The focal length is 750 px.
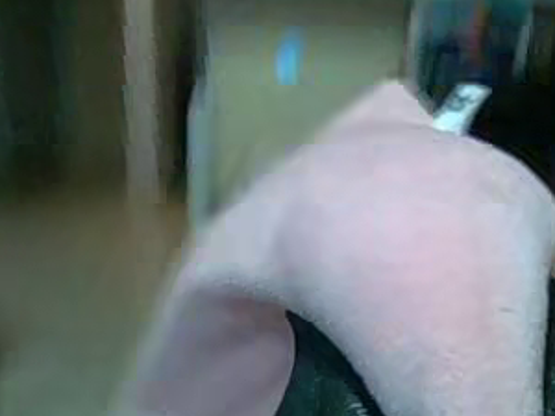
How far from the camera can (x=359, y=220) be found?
2.97 inches

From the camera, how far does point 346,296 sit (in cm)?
7.2

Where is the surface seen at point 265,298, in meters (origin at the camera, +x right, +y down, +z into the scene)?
(-0.001, 0.011, 0.088)

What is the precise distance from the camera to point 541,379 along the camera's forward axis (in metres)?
0.06

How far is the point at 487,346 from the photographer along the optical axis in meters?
0.06

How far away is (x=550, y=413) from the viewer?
0.06m

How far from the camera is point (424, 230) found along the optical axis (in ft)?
0.23

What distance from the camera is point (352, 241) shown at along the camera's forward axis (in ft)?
0.24

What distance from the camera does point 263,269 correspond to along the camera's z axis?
87 mm

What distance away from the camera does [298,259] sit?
81 mm
